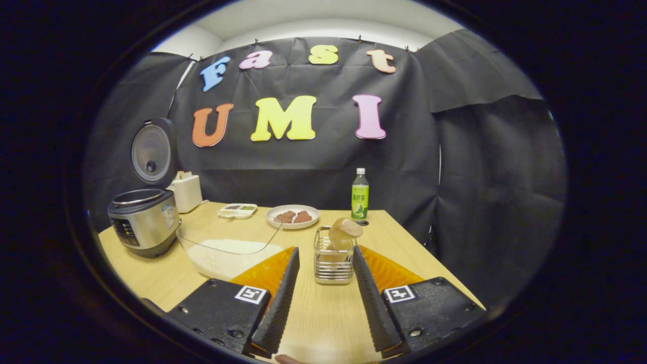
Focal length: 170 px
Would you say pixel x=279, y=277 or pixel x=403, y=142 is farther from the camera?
pixel x=403, y=142

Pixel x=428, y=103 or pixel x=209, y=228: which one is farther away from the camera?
pixel x=428, y=103

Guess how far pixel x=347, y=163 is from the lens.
86.2 cm

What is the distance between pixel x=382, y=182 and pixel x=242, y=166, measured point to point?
80.4 cm

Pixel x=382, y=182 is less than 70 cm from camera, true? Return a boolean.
false

